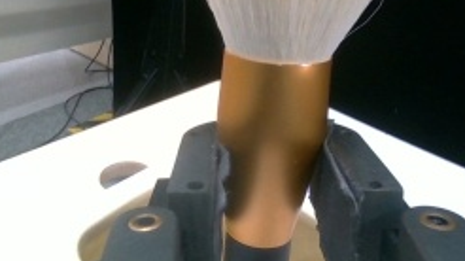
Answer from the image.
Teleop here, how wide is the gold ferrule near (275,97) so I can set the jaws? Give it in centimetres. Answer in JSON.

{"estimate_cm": 2.0}

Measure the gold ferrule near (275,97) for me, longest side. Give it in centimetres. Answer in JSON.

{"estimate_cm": 4.1}

